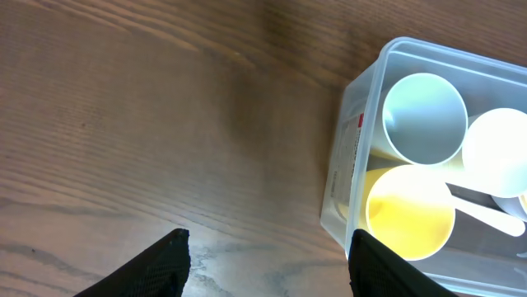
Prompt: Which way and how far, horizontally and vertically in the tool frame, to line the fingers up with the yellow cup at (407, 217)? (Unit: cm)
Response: 13.4 cm to the right, then 9.5 cm down

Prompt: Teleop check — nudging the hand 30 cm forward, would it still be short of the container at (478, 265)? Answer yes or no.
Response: No

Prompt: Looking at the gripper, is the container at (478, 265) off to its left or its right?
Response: Right

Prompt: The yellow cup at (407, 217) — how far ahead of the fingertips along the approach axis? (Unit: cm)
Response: 12.6 cm

